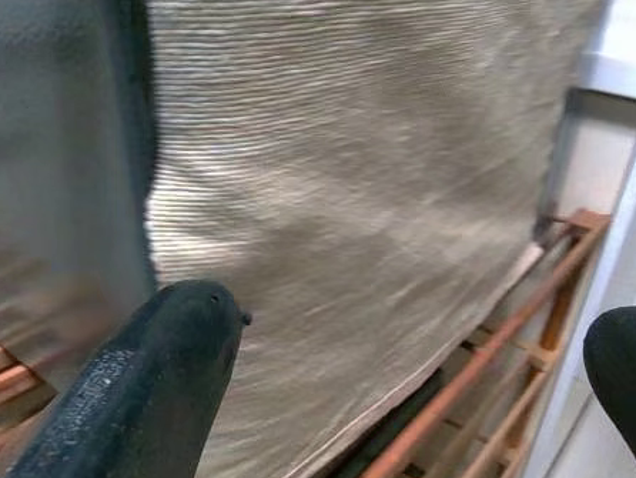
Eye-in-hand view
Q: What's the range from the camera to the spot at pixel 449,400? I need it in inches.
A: 13.8
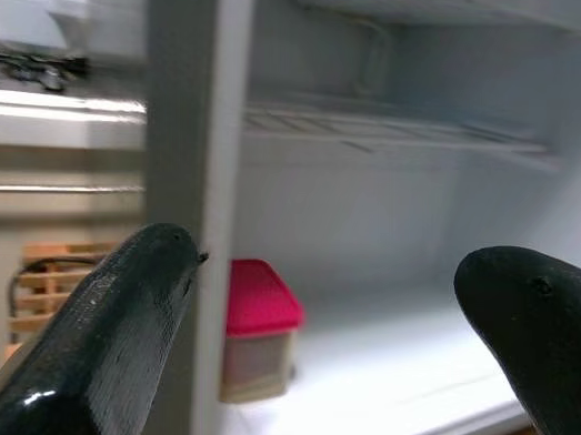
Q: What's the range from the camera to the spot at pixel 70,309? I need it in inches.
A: 2.5
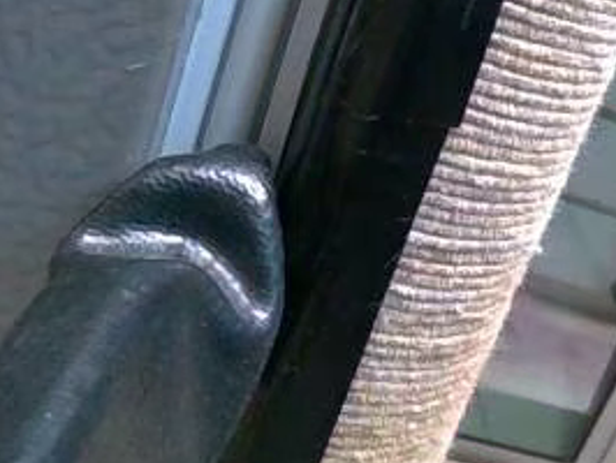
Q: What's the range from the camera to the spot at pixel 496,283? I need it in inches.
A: 4.1
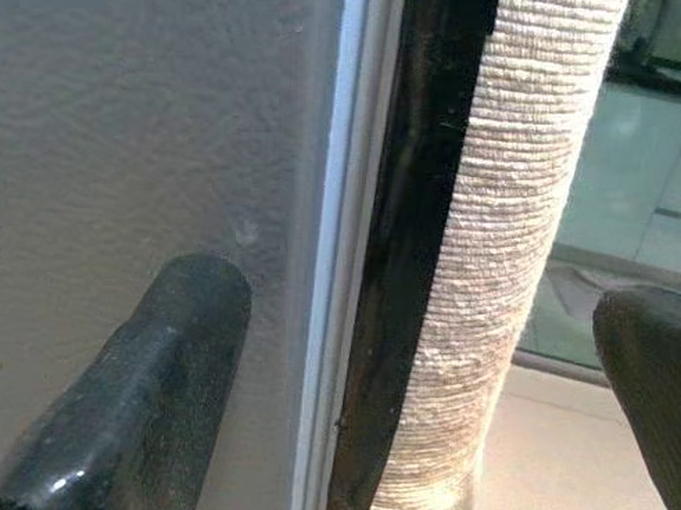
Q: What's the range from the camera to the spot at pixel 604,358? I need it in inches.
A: 3.8
